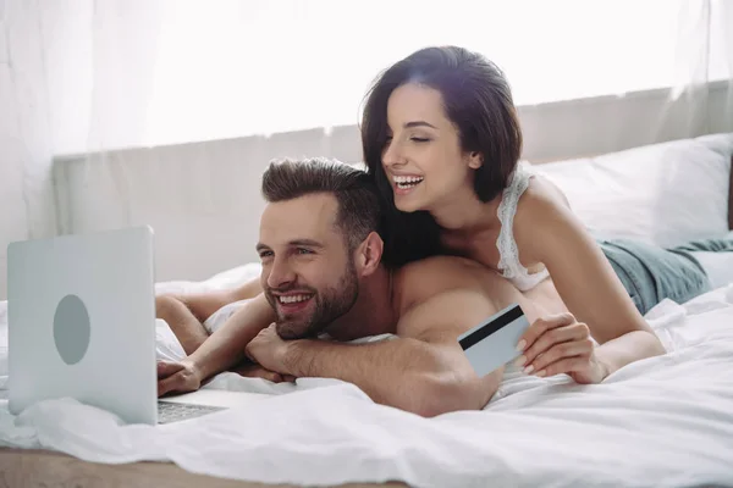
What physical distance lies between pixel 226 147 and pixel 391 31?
32.0 inches

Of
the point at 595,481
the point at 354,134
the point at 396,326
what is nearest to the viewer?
the point at 595,481

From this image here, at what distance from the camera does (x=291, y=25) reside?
9.40 feet

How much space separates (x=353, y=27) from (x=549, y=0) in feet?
2.33

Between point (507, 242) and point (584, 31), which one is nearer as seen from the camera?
point (507, 242)

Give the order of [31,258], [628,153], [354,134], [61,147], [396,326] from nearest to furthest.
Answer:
[31,258] < [396,326] < [628,153] < [354,134] < [61,147]

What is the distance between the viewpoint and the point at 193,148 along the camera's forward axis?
3055 mm

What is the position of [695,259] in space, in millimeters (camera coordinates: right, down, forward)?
(856, 40, 1949)

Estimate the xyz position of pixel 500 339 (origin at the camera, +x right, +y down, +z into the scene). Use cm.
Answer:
(16, 12, 92)

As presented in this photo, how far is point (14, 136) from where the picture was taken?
124 inches

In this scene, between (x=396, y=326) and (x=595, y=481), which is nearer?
(x=595, y=481)

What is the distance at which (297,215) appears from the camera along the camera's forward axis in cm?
132

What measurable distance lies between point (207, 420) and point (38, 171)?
2734mm

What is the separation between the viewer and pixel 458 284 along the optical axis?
1.29 metres

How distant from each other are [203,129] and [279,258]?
6.18 ft

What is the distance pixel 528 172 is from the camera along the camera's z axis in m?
1.57

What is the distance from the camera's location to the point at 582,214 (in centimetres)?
215

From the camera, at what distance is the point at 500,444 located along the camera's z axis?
2.48ft

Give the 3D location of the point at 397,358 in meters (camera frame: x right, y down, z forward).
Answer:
(0.04, 0.16, 1.07)

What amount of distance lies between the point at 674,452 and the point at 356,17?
2310 mm

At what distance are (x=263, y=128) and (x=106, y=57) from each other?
77cm

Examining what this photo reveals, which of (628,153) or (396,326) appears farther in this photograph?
(628,153)

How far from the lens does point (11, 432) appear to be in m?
0.95
